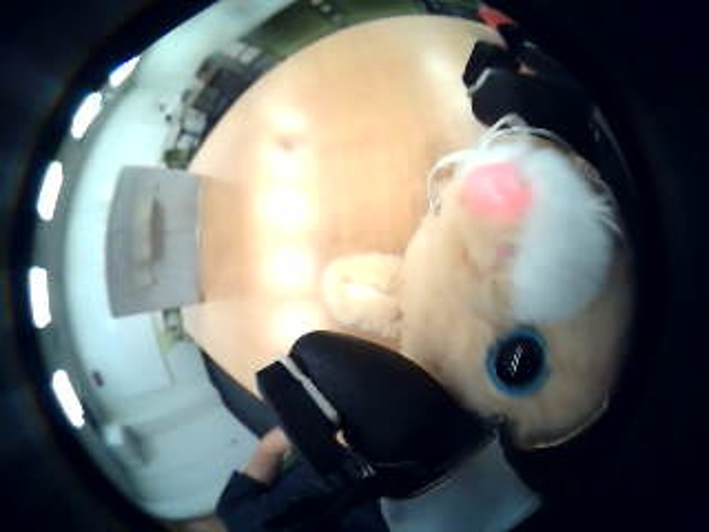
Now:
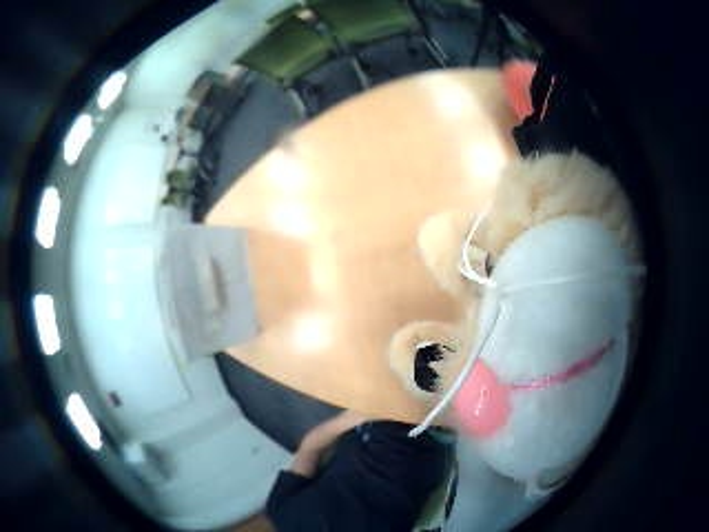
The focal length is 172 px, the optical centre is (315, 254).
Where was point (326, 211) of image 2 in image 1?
[279, 134]
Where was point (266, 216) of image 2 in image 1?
[224, 159]
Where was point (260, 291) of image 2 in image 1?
[206, 248]
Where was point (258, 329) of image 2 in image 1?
[200, 297]
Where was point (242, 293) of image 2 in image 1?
[185, 249]
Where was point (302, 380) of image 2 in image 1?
[241, 367]
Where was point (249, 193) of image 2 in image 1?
[215, 142]
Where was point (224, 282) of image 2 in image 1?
[165, 231]
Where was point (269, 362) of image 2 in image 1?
[212, 340]
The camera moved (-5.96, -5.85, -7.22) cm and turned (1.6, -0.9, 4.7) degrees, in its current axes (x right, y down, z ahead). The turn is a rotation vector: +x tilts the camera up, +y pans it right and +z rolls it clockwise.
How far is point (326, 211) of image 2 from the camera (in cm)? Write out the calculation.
Match in image 1: (279, 134)
Lens distortion: too large to triangulate
Estimated depth ≈ 22.9 cm
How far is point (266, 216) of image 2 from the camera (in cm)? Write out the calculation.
Match in image 1: (224, 159)
Lens distortion: too large to triangulate
Estimated depth ≈ 30.0 cm
